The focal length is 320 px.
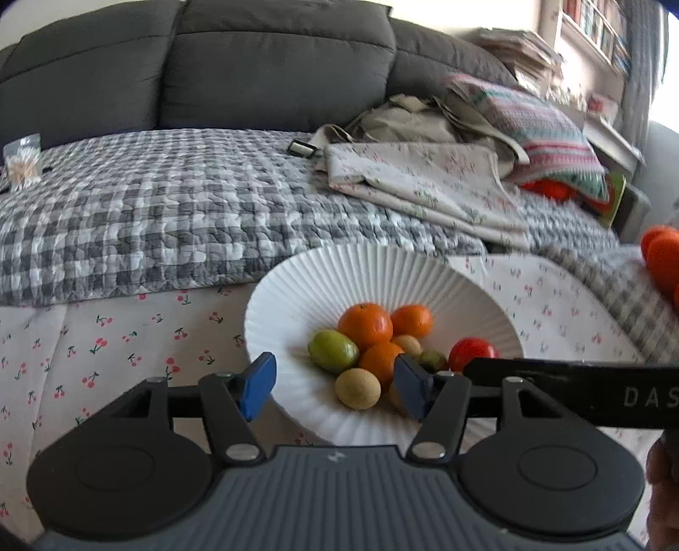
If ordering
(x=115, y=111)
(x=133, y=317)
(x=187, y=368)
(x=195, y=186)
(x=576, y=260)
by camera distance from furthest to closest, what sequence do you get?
(x=115, y=111) → (x=576, y=260) → (x=195, y=186) → (x=133, y=317) → (x=187, y=368)

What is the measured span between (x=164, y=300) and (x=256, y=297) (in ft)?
0.325

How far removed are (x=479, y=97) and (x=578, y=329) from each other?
0.534 meters

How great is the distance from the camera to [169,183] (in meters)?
0.302

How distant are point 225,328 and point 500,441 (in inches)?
8.81

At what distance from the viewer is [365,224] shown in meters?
0.337

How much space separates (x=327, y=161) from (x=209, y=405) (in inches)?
15.60

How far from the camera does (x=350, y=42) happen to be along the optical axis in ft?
2.082

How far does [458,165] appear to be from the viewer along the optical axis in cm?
48.3

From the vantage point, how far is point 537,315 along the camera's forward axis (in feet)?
1.009

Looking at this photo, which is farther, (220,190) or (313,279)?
(220,190)

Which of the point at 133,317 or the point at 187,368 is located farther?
the point at 133,317

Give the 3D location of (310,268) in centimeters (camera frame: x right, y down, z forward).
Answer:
(-2.2, -1.4, 27.3)

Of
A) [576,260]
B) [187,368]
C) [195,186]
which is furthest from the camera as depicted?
[576,260]

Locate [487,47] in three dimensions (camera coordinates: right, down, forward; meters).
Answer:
(0.609, -0.948, 0.884)

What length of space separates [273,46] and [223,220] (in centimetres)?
59.4

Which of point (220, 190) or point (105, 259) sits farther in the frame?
point (220, 190)

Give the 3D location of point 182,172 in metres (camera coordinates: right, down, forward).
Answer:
(-0.185, -0.136, 0.333)

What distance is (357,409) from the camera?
18.5 cm

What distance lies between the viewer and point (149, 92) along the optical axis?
559mm

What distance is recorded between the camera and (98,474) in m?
0.042

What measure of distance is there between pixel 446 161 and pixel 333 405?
45.8 cm

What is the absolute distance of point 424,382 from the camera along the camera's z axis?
10.2 cm
